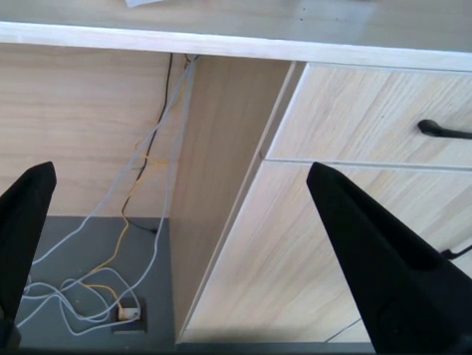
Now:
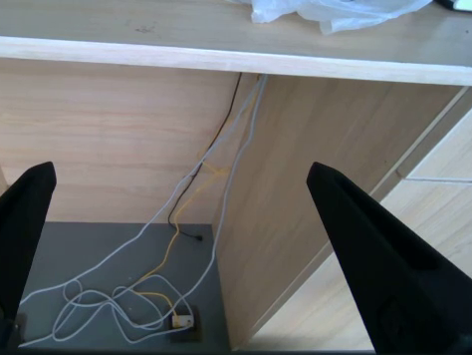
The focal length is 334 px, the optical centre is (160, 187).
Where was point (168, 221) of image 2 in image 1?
[119, 215]
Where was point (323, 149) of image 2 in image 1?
[226, 135]
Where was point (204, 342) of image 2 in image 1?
[149, 334]
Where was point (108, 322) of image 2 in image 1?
[53, 314]
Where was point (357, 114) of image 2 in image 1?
[242, 96]
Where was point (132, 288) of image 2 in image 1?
[81, 281]
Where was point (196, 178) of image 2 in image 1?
[145, 171]
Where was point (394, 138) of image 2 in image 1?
[260, 118]
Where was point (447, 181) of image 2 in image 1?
[308, 162]
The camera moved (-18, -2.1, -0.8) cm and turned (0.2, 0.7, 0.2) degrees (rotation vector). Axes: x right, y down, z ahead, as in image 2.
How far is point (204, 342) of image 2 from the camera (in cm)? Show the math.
Same point in image 1: (149, 334)
Lens distortion: small
Without the rotation = (149, 334) rotated by (-0.2, -0.7, -0.2) degrees = (145, 336)
Shift in x = 145 - 204 = -59 px
Pixels from centre = 145 - 160 = -15 px
Depth = (focal length · move right - pixels from centre · move ahead) / shift = (334 · (-18) - (-15) · (-0.8)) / (-59) = (-6012 - 12) / (-59) = -6024 / (-59) = 102.1 cm
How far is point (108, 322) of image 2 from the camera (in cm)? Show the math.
Same point in image 1: (53, 314)
Lens distortion: small
Without the rotation = (53, 314) rotated by (-0.2, -0.7, -0.2) degrees = (49, 316)
Shift in x = 49 - 108 = -59 px
Pixels from centre = 49 - 160 = -111 px
Depth = (focal length · move right - pixels from centre · move ahead) / shift = (334 · (-18) - (-111) · (-0.8)) / (-59) = (-6012 - 88.8) / (-59) = -6100.8 / (-59) = 103.4 cm
